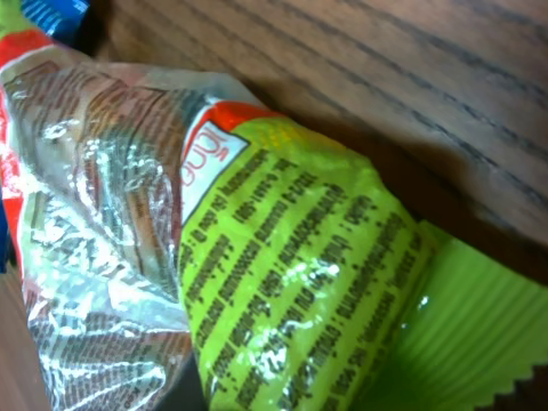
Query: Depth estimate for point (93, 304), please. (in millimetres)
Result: 90 mm
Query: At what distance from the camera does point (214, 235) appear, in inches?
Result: 2.6 in
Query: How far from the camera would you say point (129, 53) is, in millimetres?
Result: 132 mm
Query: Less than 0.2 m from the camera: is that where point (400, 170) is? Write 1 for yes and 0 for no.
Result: 1
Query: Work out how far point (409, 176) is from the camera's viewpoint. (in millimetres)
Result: 85 mm
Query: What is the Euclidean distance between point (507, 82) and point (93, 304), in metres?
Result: 0.103 m
